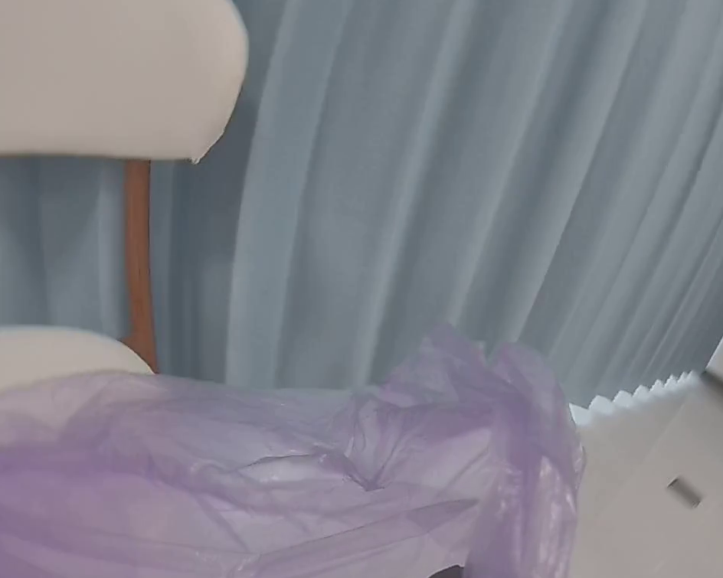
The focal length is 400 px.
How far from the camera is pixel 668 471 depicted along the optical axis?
976 mm

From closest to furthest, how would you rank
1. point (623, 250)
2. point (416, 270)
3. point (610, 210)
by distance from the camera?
point (416, 270), point (610, 210), point (623, 250)

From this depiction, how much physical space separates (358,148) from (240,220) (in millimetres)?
196

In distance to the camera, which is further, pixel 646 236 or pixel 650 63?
pixel 646 236

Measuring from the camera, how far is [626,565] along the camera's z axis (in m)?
0.629

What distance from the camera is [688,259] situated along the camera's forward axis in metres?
1.153

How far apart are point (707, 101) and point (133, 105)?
133.2 cm

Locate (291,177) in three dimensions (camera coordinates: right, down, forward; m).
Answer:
(-0.099, -0.154, 0.562)

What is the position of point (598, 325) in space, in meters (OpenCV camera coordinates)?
(0.707, 0.091, 1.054)

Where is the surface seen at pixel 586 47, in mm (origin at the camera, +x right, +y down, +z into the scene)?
(405, -500, 656)

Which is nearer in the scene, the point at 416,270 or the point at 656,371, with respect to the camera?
the point at 416,270

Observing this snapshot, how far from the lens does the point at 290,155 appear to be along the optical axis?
1.759ft

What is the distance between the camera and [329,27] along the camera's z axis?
1.642 feet

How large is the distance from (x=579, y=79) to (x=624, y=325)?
0.835 meters

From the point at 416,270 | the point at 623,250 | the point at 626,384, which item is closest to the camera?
the point at 416,270

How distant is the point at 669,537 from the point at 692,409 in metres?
1.107

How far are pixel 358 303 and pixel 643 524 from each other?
951 millimetres

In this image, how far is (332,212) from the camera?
23.89 inches

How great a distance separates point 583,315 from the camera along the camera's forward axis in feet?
3.275

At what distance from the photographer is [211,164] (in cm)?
49.5

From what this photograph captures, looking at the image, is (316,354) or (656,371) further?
(656,371)

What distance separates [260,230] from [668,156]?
1.042m

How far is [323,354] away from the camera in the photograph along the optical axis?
67.6 cm
